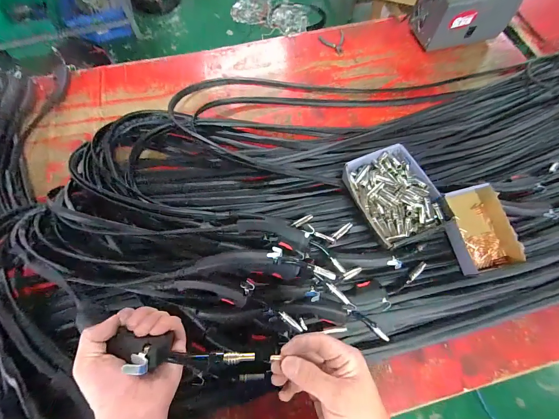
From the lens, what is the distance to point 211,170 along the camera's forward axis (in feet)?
2.679

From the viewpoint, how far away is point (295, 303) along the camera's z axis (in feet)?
2.067

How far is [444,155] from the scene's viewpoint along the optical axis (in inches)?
33.85

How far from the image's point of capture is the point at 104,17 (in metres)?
2.120

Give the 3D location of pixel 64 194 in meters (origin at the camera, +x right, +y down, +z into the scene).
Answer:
(-0.548, -0.037, 0.722)

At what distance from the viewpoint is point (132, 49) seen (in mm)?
2271

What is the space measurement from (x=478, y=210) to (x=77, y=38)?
2.710 m

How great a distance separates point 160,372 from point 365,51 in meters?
1.205

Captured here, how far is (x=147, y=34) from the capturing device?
7.367 ft

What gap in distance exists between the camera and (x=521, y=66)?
40.66 inches

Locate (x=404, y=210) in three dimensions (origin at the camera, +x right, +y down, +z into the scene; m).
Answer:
(0.313, 0.001, 0.711)

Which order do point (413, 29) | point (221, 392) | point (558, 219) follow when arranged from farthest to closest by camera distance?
1. point (413, 29)
2. point (558, 219)
3. point (221, 392)

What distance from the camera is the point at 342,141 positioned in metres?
0.863

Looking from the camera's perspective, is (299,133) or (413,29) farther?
(413,29)

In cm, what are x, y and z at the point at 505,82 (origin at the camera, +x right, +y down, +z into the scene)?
(78.4, -44.2, 98.4)

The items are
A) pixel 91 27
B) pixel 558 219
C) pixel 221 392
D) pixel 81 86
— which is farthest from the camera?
pixel 91 27

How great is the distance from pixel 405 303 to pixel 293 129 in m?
0.597

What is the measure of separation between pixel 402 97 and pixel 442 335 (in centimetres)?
75.6

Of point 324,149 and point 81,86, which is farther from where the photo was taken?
point 81,86

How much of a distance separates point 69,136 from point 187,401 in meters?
0.836

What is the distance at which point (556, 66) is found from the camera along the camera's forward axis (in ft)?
3.337

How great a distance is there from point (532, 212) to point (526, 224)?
1.41 inches

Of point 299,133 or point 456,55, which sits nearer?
point 299,133
